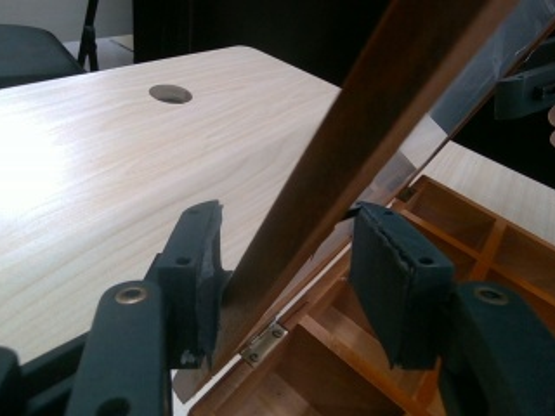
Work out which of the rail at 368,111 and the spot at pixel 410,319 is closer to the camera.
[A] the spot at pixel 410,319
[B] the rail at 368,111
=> B
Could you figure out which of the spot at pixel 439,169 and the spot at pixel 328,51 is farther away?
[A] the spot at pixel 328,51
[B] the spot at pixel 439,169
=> A
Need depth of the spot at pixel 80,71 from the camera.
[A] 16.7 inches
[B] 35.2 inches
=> B
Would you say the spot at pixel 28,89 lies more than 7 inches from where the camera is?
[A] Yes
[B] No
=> A
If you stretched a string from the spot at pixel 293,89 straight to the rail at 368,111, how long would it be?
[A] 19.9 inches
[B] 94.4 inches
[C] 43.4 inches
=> A
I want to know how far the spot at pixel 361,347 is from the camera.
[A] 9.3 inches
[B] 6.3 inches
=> A
